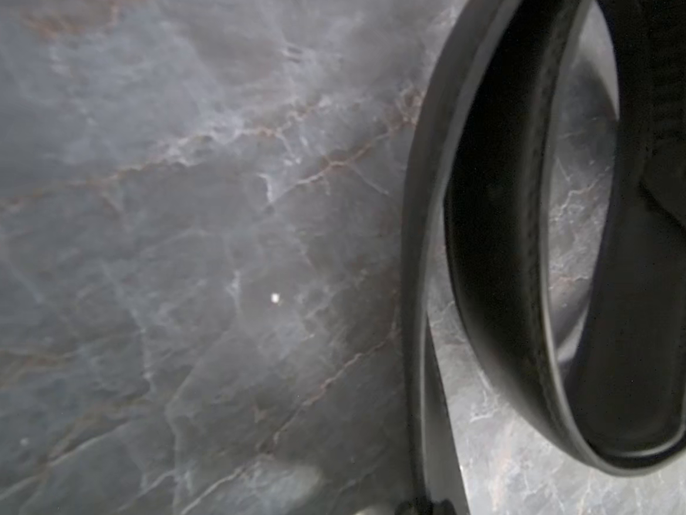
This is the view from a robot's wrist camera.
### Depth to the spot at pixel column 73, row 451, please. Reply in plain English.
Roughly 8.3 cm from the viewpoint.

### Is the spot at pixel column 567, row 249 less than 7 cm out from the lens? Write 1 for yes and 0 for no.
0

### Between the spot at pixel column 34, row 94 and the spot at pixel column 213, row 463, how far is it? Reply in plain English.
Estimated: 7.4 cm.

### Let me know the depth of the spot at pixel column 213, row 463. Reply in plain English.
The spot at pixel column 213, row 463 sits about 9.0 cm away.

